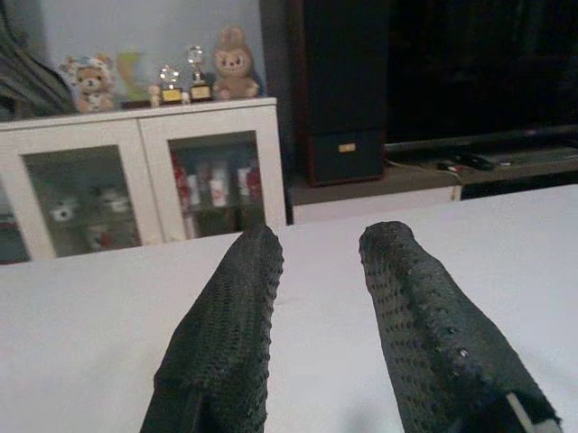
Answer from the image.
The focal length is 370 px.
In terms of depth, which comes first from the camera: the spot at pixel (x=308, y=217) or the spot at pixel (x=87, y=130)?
spot at pixel (x=87, y=130)
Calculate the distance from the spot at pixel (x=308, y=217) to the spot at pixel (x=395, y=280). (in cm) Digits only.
97.1
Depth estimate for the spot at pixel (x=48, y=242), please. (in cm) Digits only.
94.0
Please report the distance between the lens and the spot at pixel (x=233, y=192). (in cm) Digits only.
104.1
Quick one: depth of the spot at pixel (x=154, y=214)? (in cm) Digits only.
97.6
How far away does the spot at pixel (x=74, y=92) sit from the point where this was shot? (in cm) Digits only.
106.7
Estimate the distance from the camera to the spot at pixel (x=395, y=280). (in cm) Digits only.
7.7
